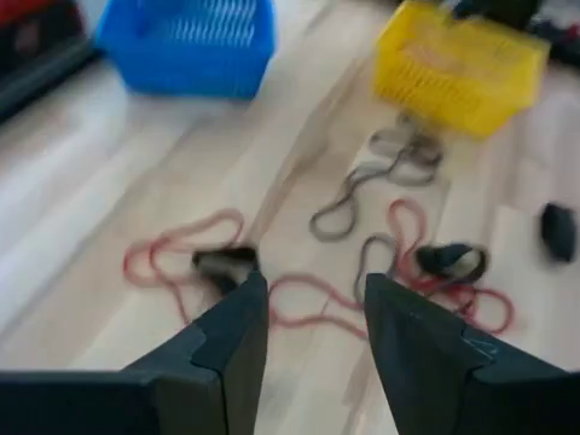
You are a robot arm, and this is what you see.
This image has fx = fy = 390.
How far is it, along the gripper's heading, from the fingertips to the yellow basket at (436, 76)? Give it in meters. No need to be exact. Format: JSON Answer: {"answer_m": 0.29}
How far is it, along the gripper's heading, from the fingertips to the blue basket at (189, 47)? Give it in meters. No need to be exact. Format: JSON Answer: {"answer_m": 0.26}
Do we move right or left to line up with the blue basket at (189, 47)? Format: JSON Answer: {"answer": "left"}
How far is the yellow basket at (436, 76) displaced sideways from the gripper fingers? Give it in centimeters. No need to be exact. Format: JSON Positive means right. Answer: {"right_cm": 13}
